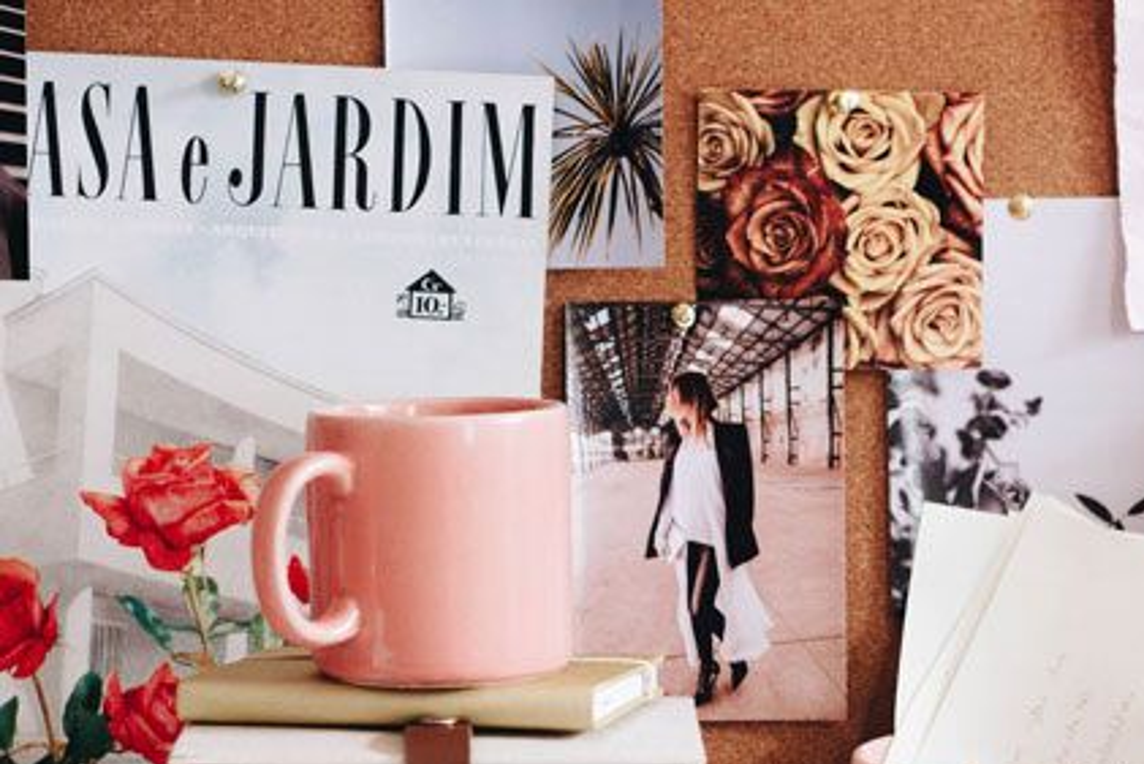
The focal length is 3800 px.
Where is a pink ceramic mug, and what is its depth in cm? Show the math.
Location: (427, 542)
Edges: (254, 569), (569, 517)
Apparent size = √((569 - 254)² + (569 - 517)²) = 319 px
Real size ≈ 10.8 cm
Depth = focal length · real size / apparent size = 3800 · 10.8 / 319 = 128.7 cm
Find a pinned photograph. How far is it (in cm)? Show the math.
Location: (713, 501)
Edges: (680, 305), (751, 719)
Apparent size = √((751 - 680)² + (719 - 305)²) = 420 px
Real size ≈ 15.8 cm
Depth = focal length · real size / apparent size = 3800 · 15.8 / 420 = 143.0 cm
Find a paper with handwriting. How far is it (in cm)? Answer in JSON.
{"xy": [1074, 653], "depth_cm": 141.3}
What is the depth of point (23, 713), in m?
1.424
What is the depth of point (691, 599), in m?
1.442
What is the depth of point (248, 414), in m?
1.414
